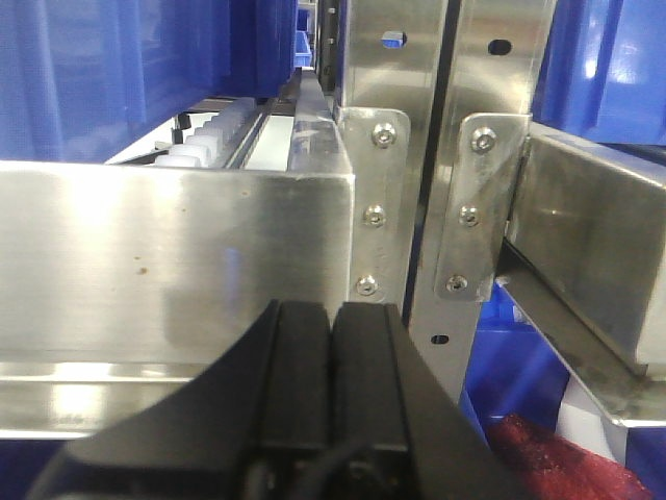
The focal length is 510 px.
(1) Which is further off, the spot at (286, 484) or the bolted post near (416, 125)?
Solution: The bolted post near (416, 125).
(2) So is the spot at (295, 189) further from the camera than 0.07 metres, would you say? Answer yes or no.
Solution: Yes.
